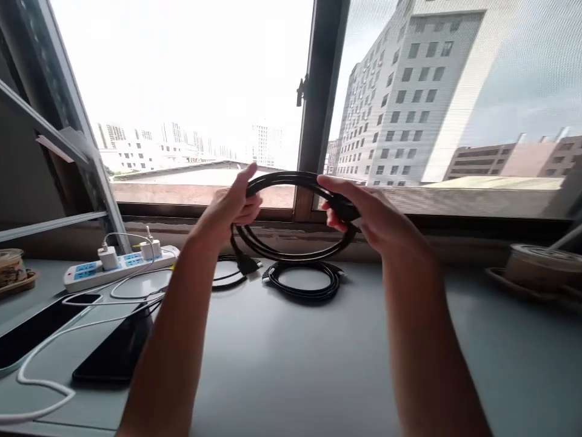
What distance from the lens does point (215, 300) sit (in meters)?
0.400

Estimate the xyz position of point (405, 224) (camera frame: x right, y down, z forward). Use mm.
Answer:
(95, 7, 175)

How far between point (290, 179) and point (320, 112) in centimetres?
37.9

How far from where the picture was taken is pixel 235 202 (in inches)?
7.63

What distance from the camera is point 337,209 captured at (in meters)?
0.193

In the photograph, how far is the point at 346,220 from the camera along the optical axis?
197mm

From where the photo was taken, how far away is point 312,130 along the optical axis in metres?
0.472

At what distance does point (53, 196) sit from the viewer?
50.5 cm

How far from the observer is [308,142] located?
481 millimetres

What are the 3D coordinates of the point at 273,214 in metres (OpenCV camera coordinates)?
(-0.055, -0.015, 0.557)

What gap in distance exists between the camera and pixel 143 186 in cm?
203.9

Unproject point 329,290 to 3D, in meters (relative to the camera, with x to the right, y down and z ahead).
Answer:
(0.074, 0.192, 0.397)

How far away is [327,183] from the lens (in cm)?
17.4
